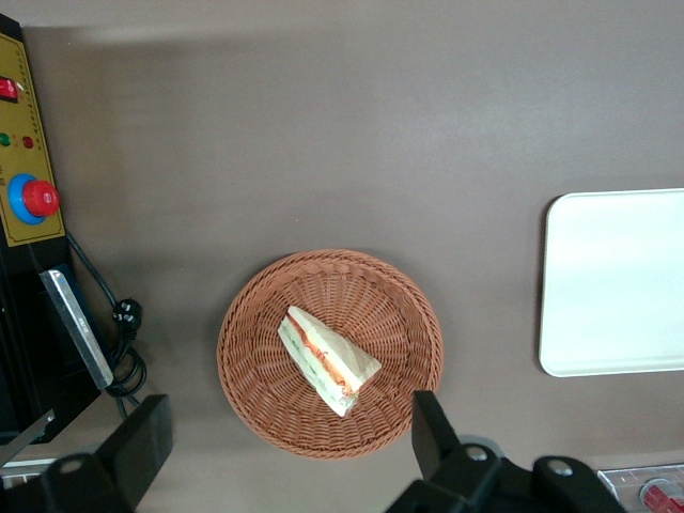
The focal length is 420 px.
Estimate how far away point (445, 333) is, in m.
0.59
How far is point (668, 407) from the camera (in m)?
0.63
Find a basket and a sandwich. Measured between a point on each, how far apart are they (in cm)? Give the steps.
Basket: at (258, 422), depth ≈ 55.4 cm
Sandwich: at (326, 360), depth ≈ 49.3 cm
Offset across the image ≈ 13.6 cm
Depth offset = 55.4 - 49.3 = 6.1 cm
Total distance = √(offset across the image² + depth offset²) = √(13.6² + 6.1²) = 14.9 cm
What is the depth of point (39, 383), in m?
0.46
